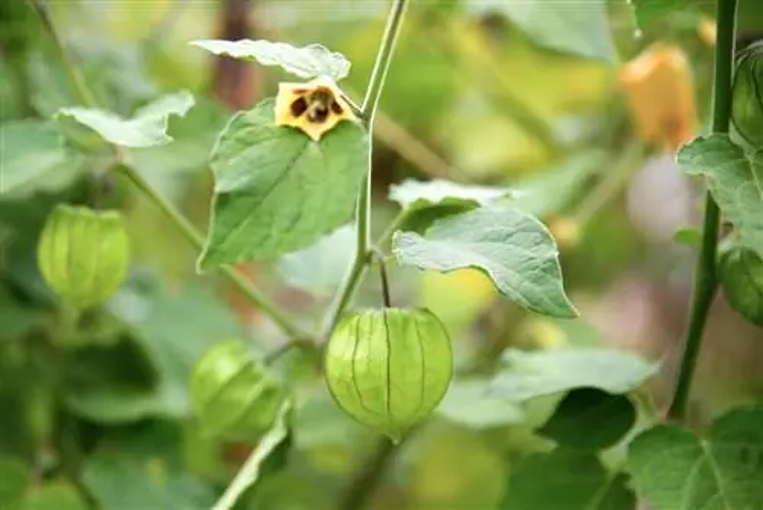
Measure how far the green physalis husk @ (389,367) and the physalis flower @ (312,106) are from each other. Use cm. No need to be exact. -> 7 cm
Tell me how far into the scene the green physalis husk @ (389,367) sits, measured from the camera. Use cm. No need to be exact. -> 47 cm
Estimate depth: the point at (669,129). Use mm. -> 665 mm
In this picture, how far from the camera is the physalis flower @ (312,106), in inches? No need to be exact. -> 18 in
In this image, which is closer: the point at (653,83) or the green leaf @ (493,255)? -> the green leaf @ (493,255)
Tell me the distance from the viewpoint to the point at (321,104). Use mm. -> 462 mm
